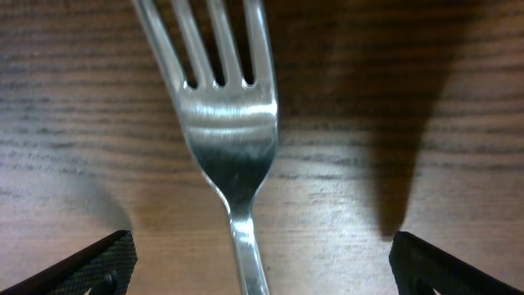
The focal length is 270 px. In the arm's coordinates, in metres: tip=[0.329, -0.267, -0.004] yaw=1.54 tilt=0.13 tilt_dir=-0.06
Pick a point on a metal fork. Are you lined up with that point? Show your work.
Metal fork: pixel (228, 114)
Where the gripper would land: (259, 233)
Gap right in the image ≈ -0.009 m
Gap up in the image ≈ 0.049 m
Image right, in the arm's axes = (cos(yaw), sin(yaw)) = (cos(1.54), sin(1.54)) = (0.031, 1.000)
Image up, in the arm's axes = (-sin(yaw), cos(yaw)) = (-1.000, 0.031)
Move = gap right × image right + gap up × image up = -0.009 × (0.031, 1.000) + 0.049 × (-1.000, 0.031) = (-0.049, -0.007) m
Goal = tip + move = (0.329, -0.267) + (-0.049, -0.007) = (0.280, -0.274) m
Distance to move = √((-0.049)² + (-0.007)²) = 0.049 m
Lined up (within 0.02 m)? 0.049 ≥ 0.02, so no
